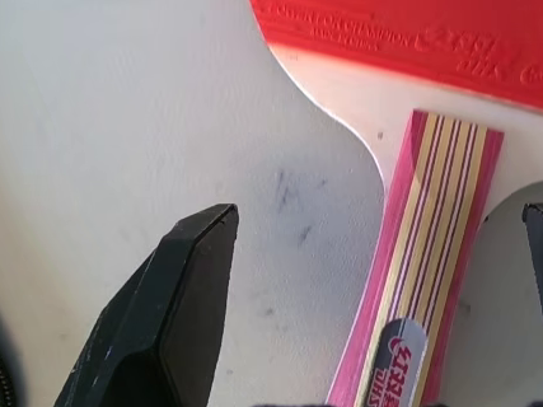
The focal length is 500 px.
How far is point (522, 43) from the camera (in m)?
0.112
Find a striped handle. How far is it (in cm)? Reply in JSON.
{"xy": [389, 372], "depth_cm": 11.6}
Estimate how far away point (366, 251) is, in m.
0.140
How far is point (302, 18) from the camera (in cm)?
11.3
